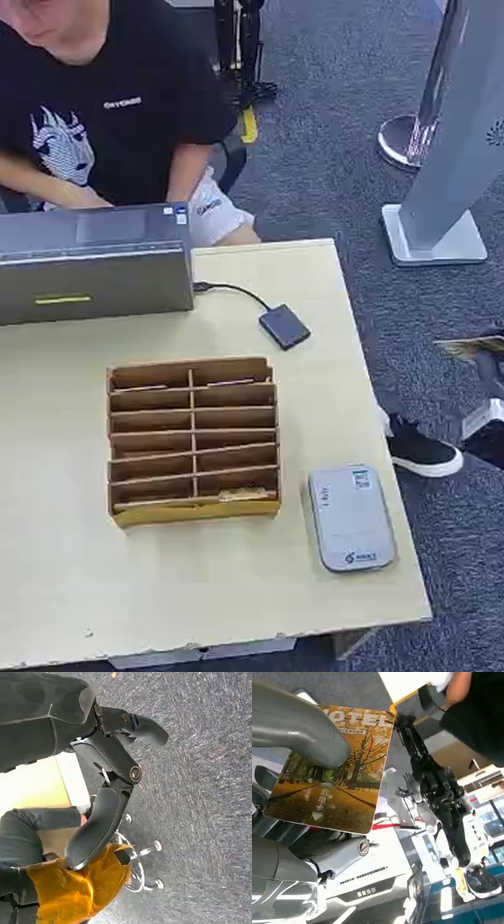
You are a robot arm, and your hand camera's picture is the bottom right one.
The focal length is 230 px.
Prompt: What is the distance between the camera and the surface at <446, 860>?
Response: 199cm.

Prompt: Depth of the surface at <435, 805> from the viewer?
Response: 210cm.

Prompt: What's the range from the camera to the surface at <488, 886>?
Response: 222cm.

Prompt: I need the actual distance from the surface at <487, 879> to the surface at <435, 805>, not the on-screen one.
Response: 88cm.

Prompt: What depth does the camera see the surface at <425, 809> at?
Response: 203cm.

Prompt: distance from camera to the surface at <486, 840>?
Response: 221cm.

